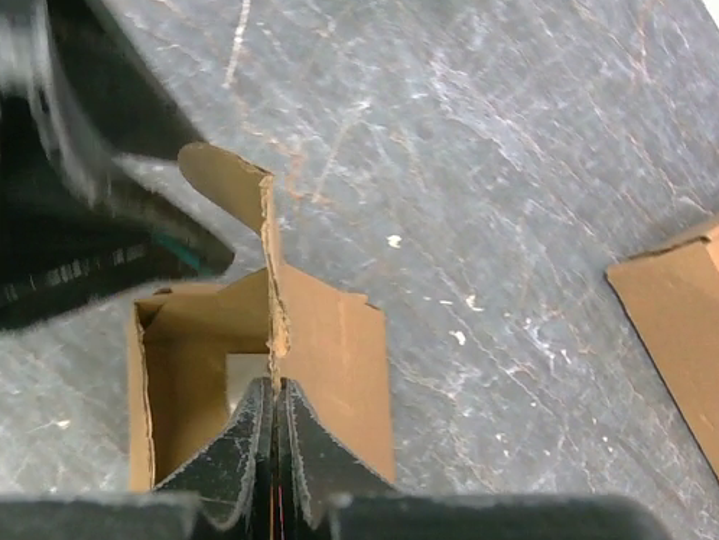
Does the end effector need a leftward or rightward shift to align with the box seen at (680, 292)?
right
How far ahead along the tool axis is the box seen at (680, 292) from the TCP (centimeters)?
15
